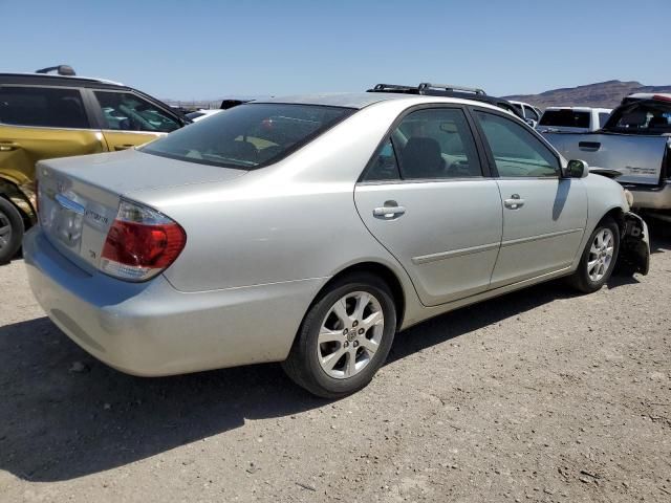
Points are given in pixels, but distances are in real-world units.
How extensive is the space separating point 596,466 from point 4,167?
207 inches

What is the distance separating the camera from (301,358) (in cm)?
294

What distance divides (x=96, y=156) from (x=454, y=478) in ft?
8.44

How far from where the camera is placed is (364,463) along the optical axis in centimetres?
268

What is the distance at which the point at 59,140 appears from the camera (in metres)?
5.59

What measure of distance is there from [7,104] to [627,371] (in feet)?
18.7

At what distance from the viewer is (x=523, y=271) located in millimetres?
4195

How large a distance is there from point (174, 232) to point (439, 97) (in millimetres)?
2125

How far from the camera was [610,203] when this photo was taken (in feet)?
16.3

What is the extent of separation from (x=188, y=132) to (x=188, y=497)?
7.27 feet

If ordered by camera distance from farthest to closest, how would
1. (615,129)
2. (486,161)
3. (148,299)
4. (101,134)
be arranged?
(615,129), (101,134), (486,161), (148,299)

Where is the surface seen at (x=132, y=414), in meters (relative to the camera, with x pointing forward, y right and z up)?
(2.98, -1.03, -0.83)

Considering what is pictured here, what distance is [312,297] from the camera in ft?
9.34

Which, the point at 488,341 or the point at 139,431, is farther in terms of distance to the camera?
the point at 488,341

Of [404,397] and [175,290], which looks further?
[404,397]

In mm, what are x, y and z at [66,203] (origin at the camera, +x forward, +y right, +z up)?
(2922, -1339, 238)

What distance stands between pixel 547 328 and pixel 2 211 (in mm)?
4769

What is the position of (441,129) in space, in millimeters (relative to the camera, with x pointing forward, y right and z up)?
(3691, 669, 768)

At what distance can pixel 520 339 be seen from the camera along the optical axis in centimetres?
416

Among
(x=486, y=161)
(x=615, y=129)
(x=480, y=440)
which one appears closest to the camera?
(x=480, y=440)

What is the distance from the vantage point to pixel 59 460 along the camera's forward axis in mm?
2582

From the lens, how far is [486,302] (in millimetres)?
4887

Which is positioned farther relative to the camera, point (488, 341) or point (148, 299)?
point (488, 341)
